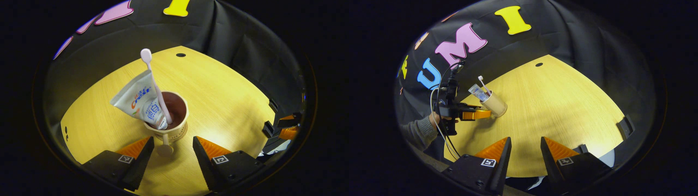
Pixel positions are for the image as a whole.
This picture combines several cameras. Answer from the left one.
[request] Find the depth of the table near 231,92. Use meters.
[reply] 0.277 m.
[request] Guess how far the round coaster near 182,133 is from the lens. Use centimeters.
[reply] 20.5 cm.
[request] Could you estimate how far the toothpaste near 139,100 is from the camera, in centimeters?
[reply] 8.7 cm.
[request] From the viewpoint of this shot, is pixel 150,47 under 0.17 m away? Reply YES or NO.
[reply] NO.
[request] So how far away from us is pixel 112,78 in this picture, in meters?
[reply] 0.316 m.
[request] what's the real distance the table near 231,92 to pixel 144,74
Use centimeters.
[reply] 31.5 cm.
